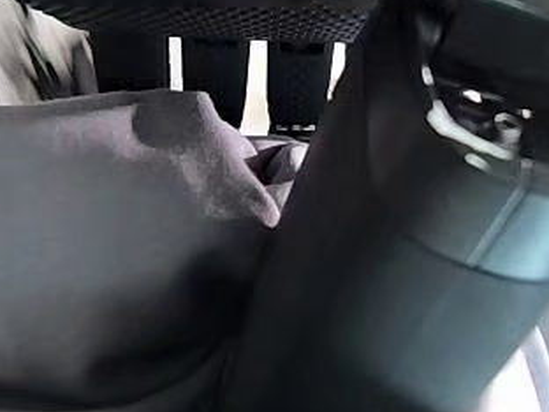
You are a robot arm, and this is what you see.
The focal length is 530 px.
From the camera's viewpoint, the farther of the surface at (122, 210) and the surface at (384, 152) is the surface at (122, 210).
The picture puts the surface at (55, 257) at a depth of 8cm.
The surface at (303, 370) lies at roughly 7cm from the camera.
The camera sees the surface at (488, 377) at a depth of 7cm.
